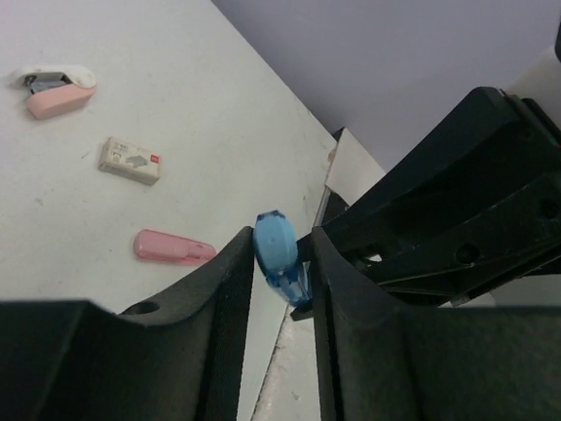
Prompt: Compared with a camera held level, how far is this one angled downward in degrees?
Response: 38°

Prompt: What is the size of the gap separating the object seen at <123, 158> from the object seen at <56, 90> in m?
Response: 0.038 m

